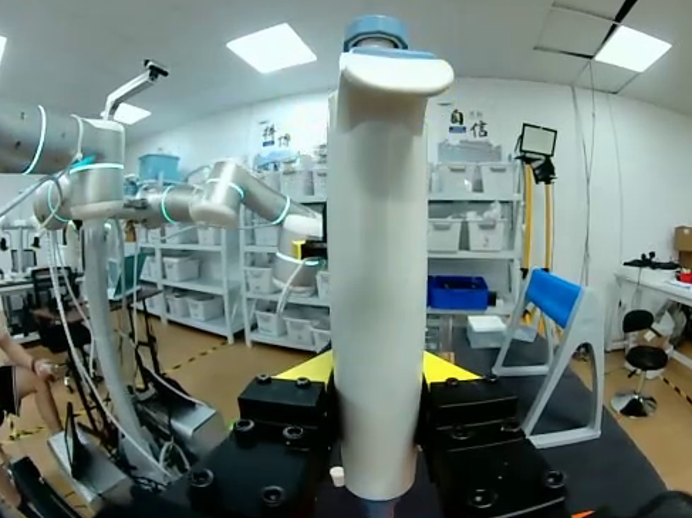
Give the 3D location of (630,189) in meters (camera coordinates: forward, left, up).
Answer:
(1.905, -2.791, 0.659)

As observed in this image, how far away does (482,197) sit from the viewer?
76.68 inches

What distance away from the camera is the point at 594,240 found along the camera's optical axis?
2097mm

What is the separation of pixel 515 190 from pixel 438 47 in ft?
4.432

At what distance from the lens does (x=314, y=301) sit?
8.054ft

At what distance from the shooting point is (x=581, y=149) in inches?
80.82

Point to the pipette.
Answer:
[381, 237]

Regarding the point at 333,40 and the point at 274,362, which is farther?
the point at 274,362

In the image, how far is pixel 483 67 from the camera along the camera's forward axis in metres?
2.116

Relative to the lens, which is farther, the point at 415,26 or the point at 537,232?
the point at 537,232

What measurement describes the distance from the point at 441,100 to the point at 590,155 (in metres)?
1.590

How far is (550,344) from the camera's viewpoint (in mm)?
573

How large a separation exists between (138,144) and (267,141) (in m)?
2.930

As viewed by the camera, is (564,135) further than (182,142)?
No

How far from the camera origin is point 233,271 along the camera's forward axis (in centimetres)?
309.3

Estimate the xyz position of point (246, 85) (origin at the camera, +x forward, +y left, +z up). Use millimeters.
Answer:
(2717, 1123, 1827)

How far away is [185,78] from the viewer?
2358 millimetres

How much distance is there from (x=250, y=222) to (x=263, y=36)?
1.722 meters
